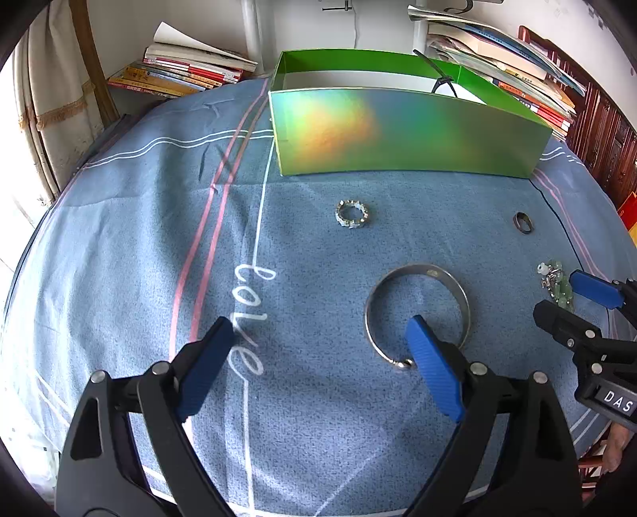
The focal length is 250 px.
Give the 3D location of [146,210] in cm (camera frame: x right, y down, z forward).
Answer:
(-15.0, -3.7, 17.3)

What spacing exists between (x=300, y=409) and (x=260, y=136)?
0.241 m

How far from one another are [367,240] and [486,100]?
11.39 inches

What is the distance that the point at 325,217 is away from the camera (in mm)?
162

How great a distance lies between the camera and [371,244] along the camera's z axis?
148 mm

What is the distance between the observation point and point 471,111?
5.33 inches

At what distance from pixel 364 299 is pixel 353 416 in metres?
0.062

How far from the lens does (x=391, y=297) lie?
129 mm

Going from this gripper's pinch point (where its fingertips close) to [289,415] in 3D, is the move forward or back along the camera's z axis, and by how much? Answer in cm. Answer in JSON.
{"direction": "back", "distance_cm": 3.7}

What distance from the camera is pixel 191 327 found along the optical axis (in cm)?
11.8

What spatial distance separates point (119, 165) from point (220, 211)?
0.757 ft

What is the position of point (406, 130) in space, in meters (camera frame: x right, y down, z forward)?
(0.065, -0.090, 0.155)

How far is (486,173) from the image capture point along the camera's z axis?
0.623 feet

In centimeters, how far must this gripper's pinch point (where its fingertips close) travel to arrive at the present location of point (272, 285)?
3.0

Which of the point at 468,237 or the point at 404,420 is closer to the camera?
the point at 404,420

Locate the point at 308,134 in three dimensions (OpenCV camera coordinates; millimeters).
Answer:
(-7, -82, 156)

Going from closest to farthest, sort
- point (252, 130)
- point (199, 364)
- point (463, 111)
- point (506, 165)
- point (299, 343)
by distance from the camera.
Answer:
1. point (199, 364)
2. point (299, 343)
3. point (463, 111)
4. point (506, 165)
5. point (252, 130)

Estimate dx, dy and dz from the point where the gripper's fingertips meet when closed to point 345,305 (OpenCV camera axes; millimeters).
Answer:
(15, -7, -4)

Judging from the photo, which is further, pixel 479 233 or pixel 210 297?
pixel 479 233

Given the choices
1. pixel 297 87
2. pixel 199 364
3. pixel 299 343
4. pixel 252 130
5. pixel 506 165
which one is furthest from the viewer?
pixel 297 87

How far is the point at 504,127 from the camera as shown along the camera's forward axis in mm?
143

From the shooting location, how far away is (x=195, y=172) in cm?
20.3

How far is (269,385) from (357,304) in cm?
6.2

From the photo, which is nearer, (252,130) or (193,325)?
(193,325)

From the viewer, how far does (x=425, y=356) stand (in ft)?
0.288

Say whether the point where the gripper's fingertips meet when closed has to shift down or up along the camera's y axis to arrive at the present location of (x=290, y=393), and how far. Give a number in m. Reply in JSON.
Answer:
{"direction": "down", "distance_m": 0.031}

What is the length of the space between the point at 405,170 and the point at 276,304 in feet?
0.490
